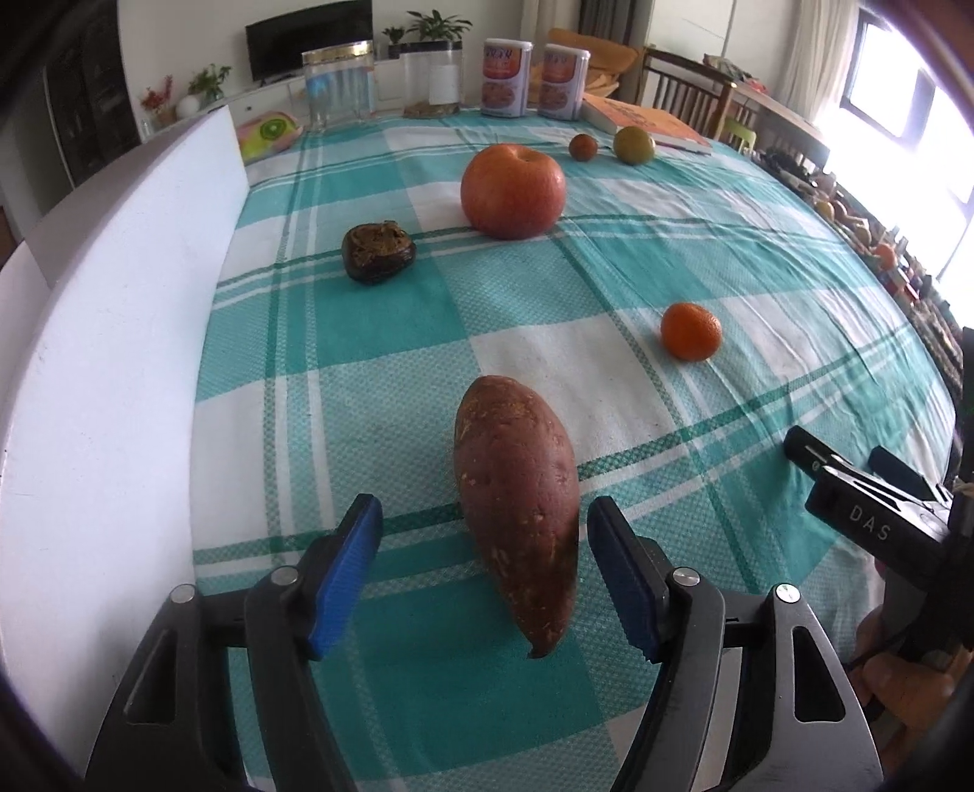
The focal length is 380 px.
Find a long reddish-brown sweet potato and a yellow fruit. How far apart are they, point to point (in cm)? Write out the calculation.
Long reddish-brown sweet potato: pixel (515, 474), depth ~ 10.4 cm
Yellow fruit: pixel (634, 147), depth ~ 31.4 cm
Gap in the image plane ~ 33.5 cm
Depth gap = 31.4 - 10.4 = 21.0 cm
Straight-line distance = sqrt(gap in the image plane**2 + depth gap**2) = sqrt(33.5**2 + 21.0**2) = 39.5 cm
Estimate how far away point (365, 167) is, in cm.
28.9
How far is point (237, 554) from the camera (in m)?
0.116
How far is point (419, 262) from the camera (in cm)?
20.9
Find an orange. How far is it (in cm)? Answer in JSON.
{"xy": [691, 331], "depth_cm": 16.5}
